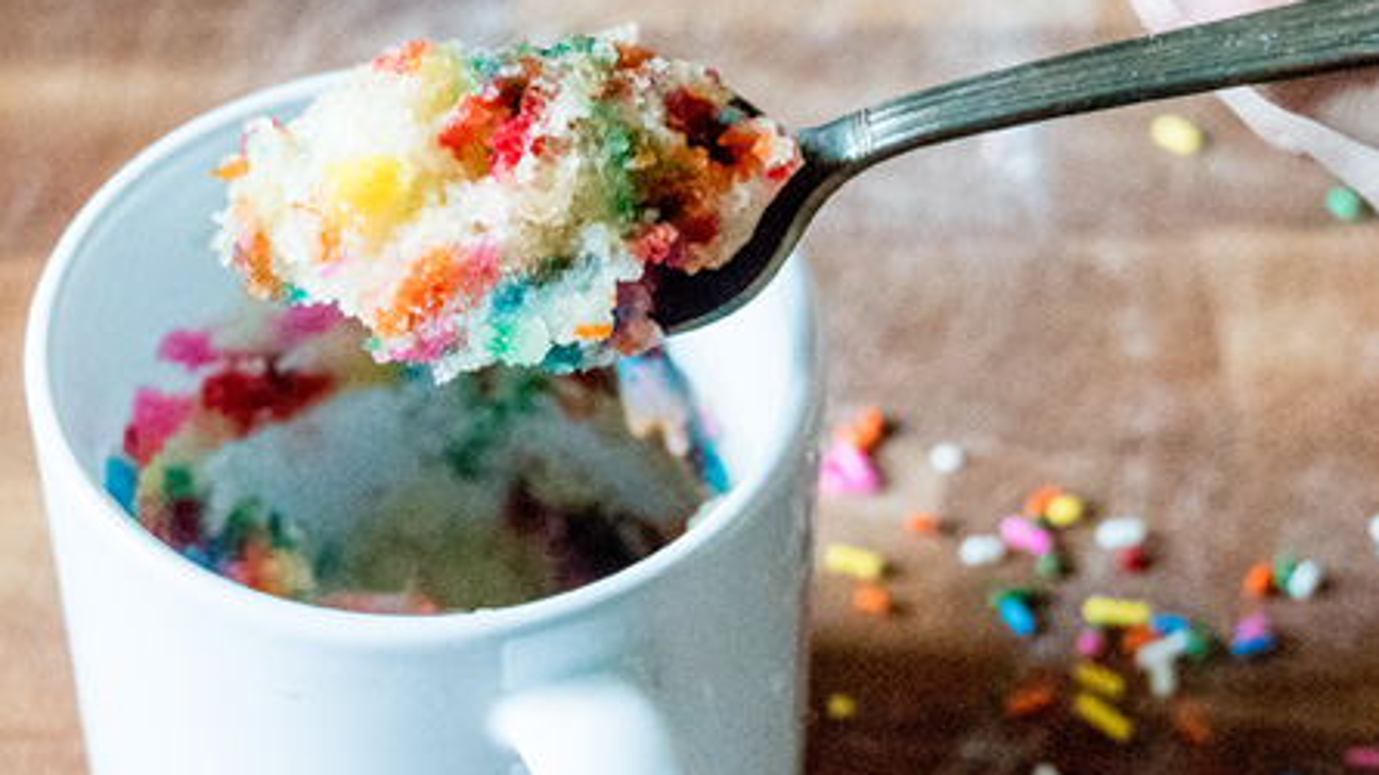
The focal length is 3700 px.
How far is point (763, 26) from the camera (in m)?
0.559
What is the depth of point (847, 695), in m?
0.474
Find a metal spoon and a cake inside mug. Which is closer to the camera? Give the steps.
Metal spoon: pixel (1203, 72), depth ≈ 39.0 cm
Cake inside mug: pixel (401, 469), depth ≈ 43.3 cm
Compare the depths: 39.0 < 43.3
Closer to the camera: metal spoon
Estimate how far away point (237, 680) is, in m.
0.370
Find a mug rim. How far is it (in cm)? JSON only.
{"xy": [330, 615], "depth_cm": 36.2}
